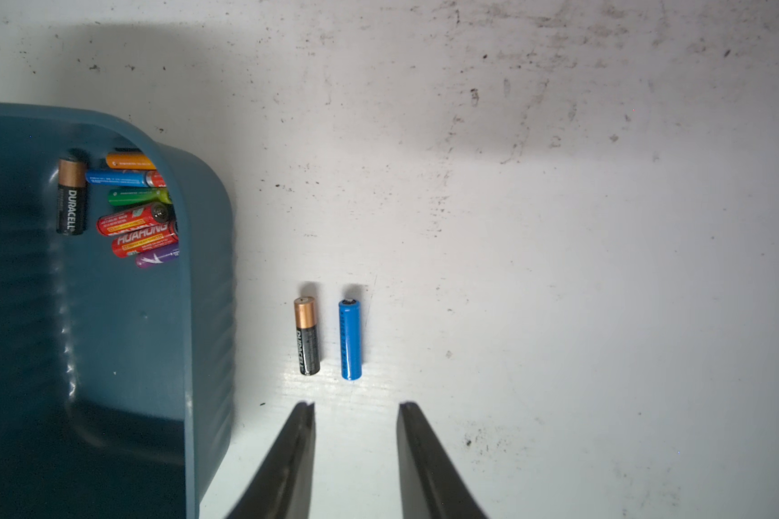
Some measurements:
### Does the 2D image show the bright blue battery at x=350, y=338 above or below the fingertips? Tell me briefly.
The bright blue battery at x=350, y=338 appears above the fingertips in the 2D image.

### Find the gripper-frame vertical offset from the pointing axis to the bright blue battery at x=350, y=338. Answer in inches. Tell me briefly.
The gripper should go 1.9 in down.

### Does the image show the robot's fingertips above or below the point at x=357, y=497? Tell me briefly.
The robot's fingertips appear above the point at x=357, y=497 in the image.

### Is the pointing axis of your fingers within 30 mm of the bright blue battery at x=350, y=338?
No

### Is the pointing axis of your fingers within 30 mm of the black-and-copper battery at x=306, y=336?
No

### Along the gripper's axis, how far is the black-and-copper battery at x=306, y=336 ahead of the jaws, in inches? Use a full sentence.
The gripper's remaining advance to be level with the black-and-copper battery at x=306, y=336 is 3.5 in.

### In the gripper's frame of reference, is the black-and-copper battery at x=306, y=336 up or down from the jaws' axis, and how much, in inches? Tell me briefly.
Shift 1.9 in down.

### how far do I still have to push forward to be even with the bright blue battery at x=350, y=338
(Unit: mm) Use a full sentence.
The gripper's remaining advance to be level with the bright blue battery at x=350, y=338 is 87 mm.

